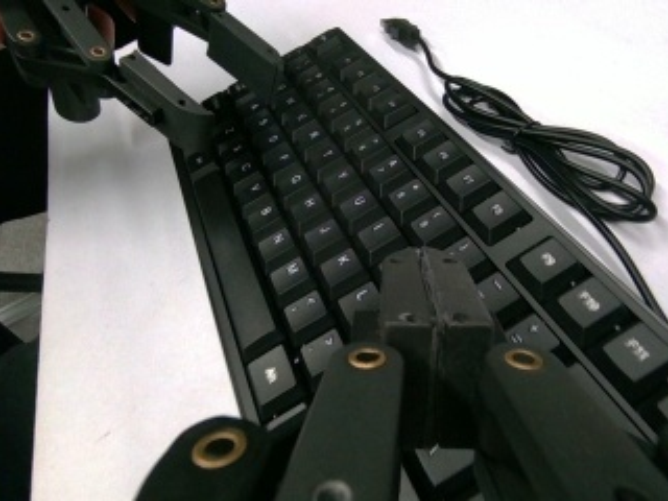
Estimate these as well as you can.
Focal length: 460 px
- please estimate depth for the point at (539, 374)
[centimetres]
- 6.1 centimetres.
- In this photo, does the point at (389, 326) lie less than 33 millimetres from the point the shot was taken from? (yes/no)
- No.
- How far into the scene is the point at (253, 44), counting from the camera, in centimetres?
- 21.1 centimetres.
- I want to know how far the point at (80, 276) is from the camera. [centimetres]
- 25.6 centimetres.
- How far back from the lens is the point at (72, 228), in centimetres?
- 28.5 centimetres.
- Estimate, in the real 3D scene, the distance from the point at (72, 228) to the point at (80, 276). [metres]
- 0.045 metres.
